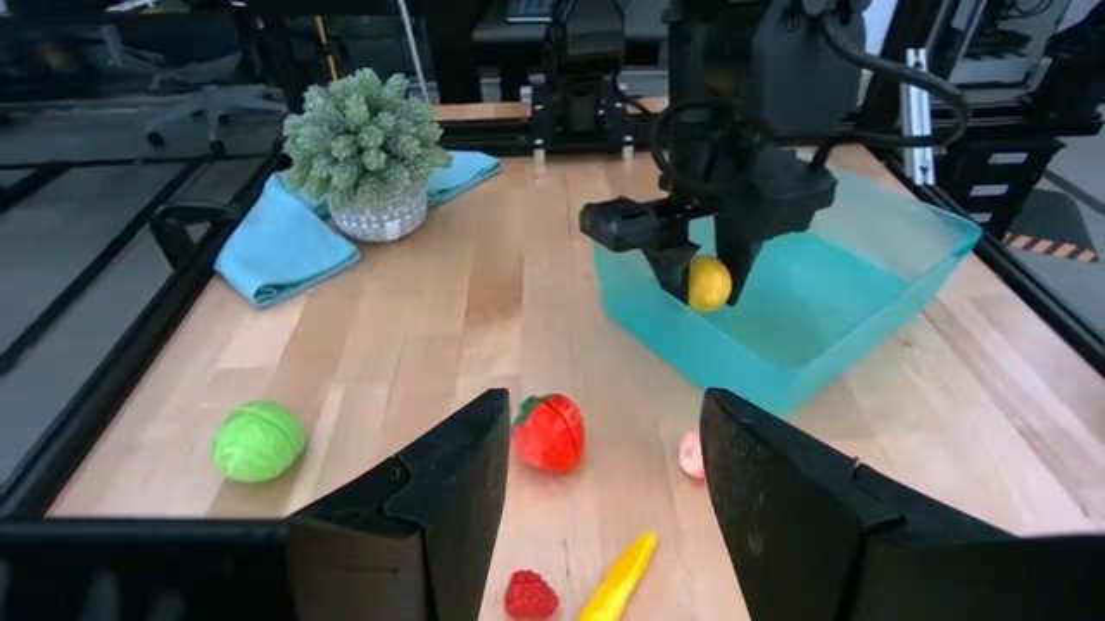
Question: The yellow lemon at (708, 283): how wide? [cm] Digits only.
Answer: 3.2

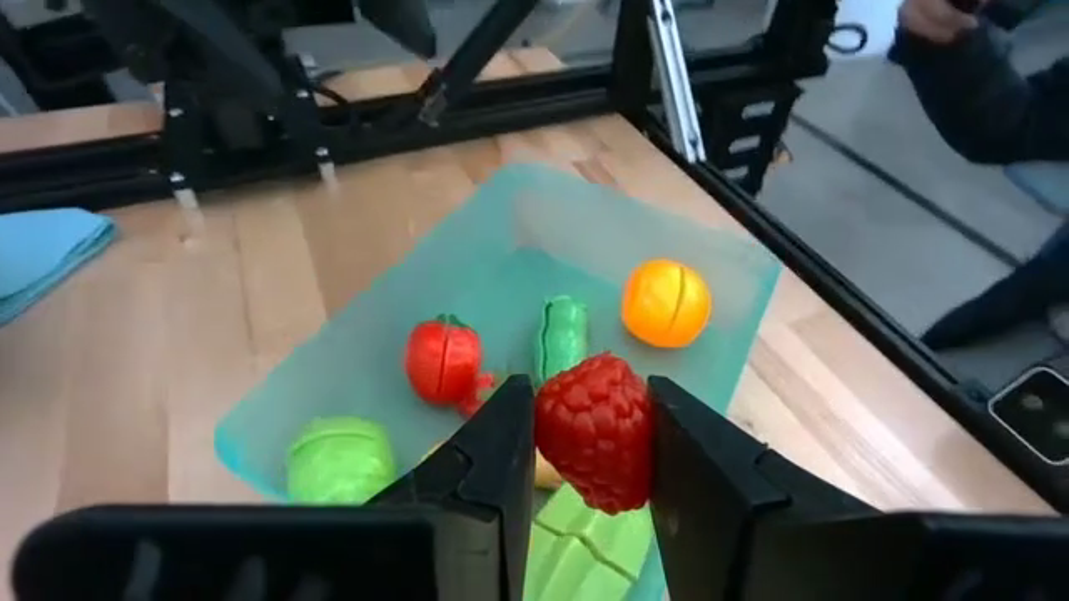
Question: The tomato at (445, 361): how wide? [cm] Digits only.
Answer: 3.9

